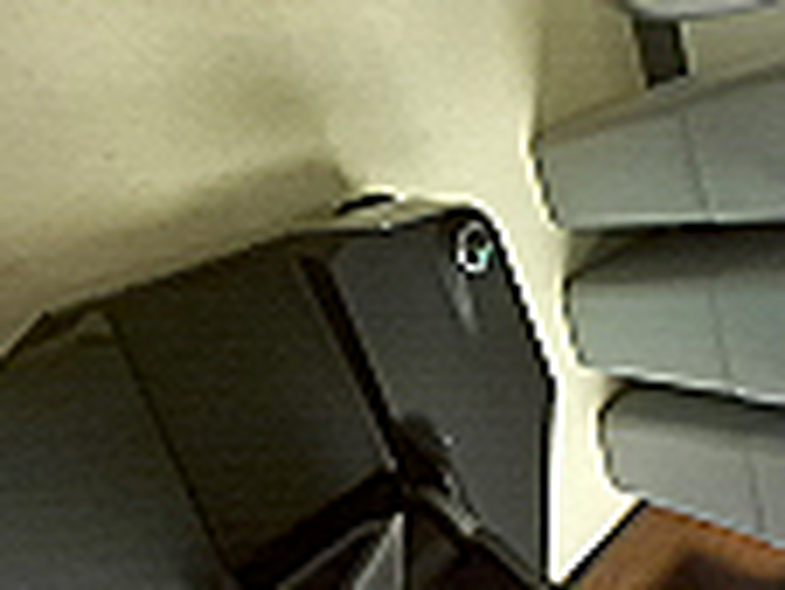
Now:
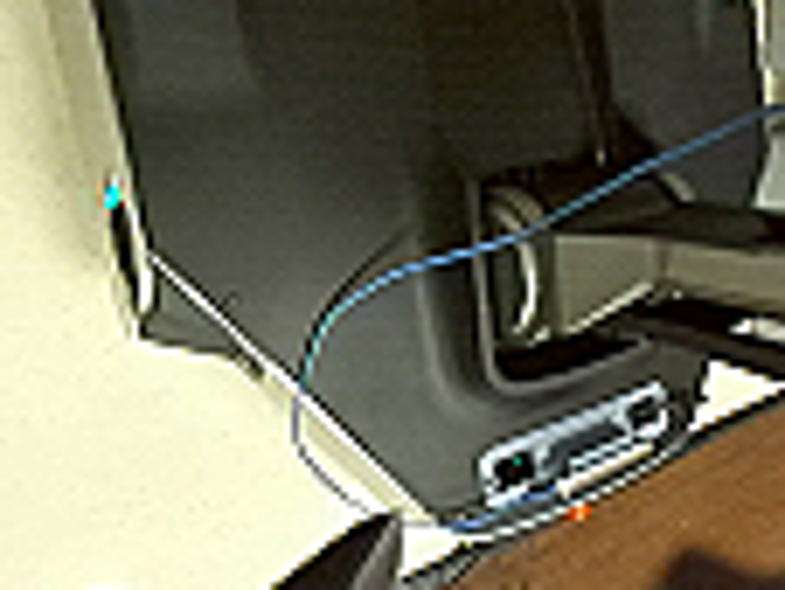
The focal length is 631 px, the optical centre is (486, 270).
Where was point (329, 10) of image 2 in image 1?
[59, 485]
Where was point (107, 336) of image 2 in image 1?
out of view
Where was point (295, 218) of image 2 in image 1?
out of view
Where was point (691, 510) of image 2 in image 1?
out of view
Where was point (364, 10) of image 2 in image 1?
[100, 466]
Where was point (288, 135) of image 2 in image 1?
out of view
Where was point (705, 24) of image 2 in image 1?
[467, 297]
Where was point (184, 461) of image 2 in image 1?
out of view
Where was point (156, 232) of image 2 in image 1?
out of view
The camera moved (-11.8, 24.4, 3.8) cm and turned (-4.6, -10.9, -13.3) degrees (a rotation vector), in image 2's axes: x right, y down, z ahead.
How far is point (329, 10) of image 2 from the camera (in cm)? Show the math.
In image 1: (59, 485)
Lens distortion: small
Corrected for the turn = (59, 485) rotated by (4.6, 10.9, 13.3) degrees = (194, 333)
Disparity in y = 333 - 10 = 323 px
Pixels from centre = 333 - 270 = 63 px
Depth = (focal length * move down - pixels from centre * move ahead) / disparity = (631 * 24.4 - 63 * 3.8) / 323 = (15396.4 - 239.4) / 323 = 15157 / 323 = 46.9 cm
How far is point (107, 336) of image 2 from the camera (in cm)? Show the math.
In image 1: out of view, so can't triangulate
Depth ≈ 68.2 cm
